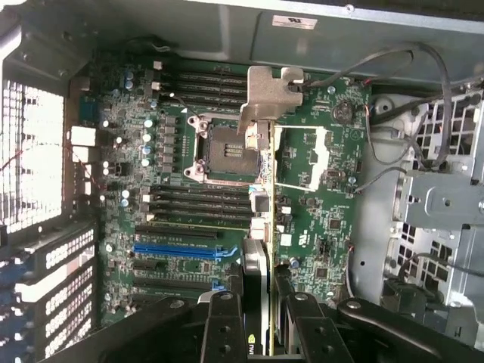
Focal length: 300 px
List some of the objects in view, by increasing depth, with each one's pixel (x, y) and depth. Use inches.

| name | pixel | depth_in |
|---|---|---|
| black cable | [446, 132] | 9.8 |
| black cable | [405, 265] | 12.2 |
| black cable | [411, 140] | 12.7 |
| green motherboard | [178, 176] | 12.8 |
| black cable | [379, 119] | 13.3 |

